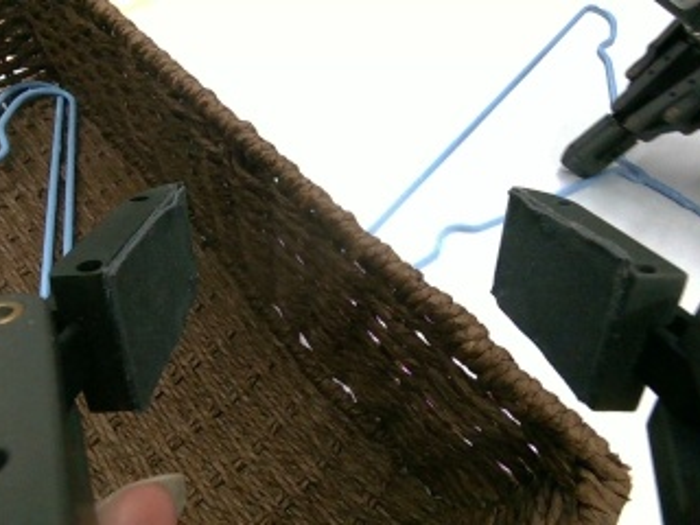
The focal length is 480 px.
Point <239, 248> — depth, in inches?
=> 8.9
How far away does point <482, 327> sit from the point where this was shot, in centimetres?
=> 12.8
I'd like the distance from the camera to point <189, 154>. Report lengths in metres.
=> 0.204
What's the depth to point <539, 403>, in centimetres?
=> 12.0
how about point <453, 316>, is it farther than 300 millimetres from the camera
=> nope
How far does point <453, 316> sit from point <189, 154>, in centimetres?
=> 13.8
